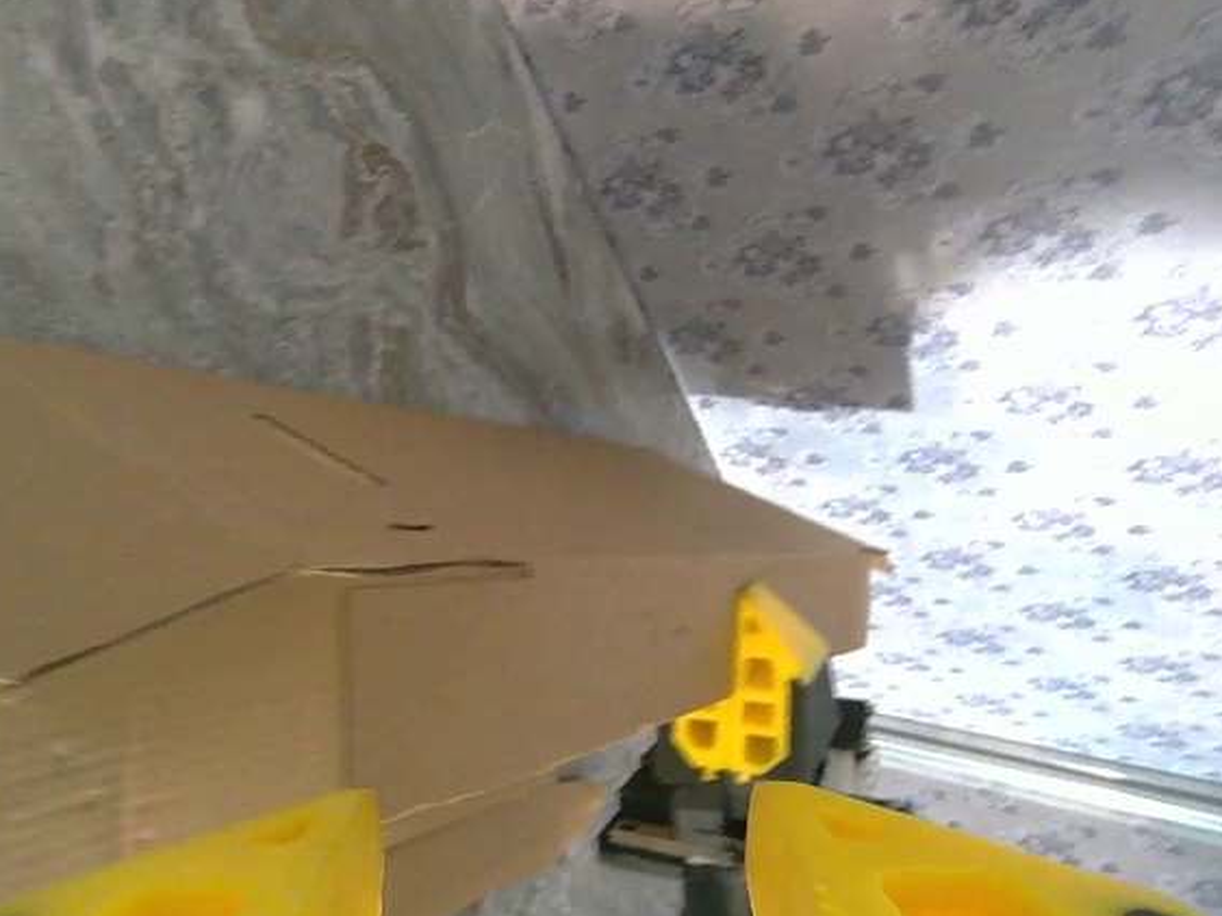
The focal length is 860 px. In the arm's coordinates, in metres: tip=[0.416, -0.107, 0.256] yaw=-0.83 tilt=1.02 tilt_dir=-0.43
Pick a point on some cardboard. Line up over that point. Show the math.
Cardboard: at (235, 600)
Going straight down, the gripper lands at: (192, 711)
Gap right in the image ≈ 0.009 m
Gap up in the image ≈ 0.016 m
Image right, in the arm's axes = (cos(yaw), sin(yaw)) = (cos(-0.83), sin(-0.83)) = (0.675, -0.738)
Image up, in the arm's axes = (-sin(yaw), cos(yaw)) = (0.738, 0.675)
Move = gap right × image right + gap up × image up = 0.009 × (0.675, -0.738) + 0.016 × (0.738, 0.675) = (0.018, 0.004) m
New position = tip + move = (0.416, -0.107) + (0.018, 0.004) = (0.434, -0.103) m
Distance to move = √(0.018² + 0.004²) = 0.018 m
Lined up before the move (within 0.02 m)? 0.018 < 0.02, so yes
